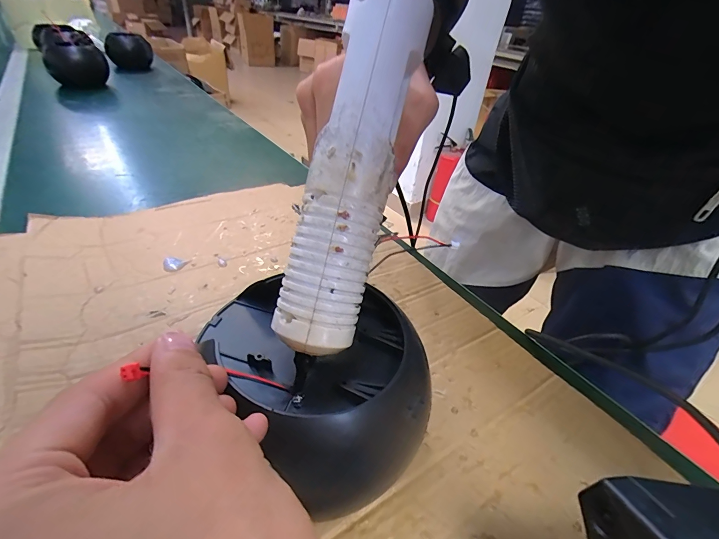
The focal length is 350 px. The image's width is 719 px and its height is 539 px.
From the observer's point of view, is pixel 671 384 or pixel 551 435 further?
pixel 671 384

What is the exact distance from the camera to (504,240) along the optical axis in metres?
0.473

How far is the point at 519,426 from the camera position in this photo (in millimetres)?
245

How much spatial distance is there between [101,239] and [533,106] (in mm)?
465

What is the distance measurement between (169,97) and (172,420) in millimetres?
1005

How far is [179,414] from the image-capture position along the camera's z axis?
0.346 ft

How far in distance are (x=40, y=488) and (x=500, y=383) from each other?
0.879ft

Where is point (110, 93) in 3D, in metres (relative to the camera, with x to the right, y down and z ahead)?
(-0.620, -0.438, 0.881)

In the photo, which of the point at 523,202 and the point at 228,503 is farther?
the point at 523,202

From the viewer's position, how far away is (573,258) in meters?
0.428

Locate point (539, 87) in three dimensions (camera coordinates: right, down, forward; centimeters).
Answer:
(18.1, -18.3, 35.6)

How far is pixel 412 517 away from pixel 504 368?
0.137 metres

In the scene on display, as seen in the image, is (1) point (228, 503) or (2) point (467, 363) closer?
(1) point (228, 503)

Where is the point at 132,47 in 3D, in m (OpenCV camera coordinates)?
(-0.687, -0.672, 1.071)

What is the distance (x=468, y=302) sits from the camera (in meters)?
0.347

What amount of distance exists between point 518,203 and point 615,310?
15.5 cm

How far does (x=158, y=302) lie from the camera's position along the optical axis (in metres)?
0.305

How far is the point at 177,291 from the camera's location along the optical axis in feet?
1.042

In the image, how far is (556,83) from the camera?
1.132ft

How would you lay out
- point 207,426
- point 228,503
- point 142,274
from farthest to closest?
point 142,274
point 207,426
point 228,503

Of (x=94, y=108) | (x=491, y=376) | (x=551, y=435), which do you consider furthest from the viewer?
(x=94, y=108)

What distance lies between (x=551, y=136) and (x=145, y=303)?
0.410 metres

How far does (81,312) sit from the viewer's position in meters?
0.286
